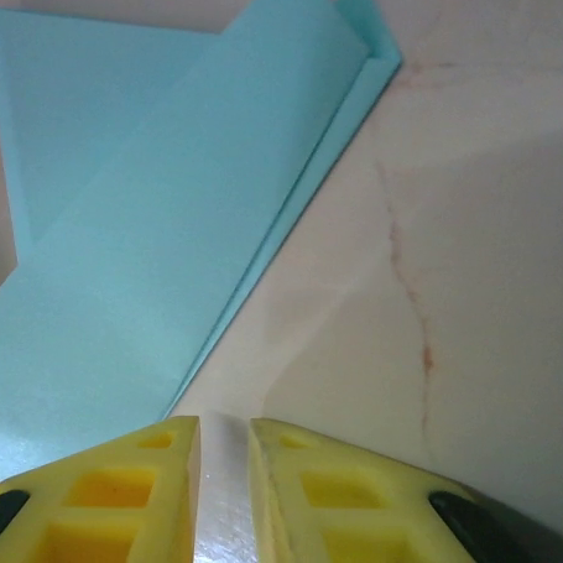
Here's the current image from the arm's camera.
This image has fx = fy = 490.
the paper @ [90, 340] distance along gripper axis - 1.7 centimetres
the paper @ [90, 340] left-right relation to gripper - left
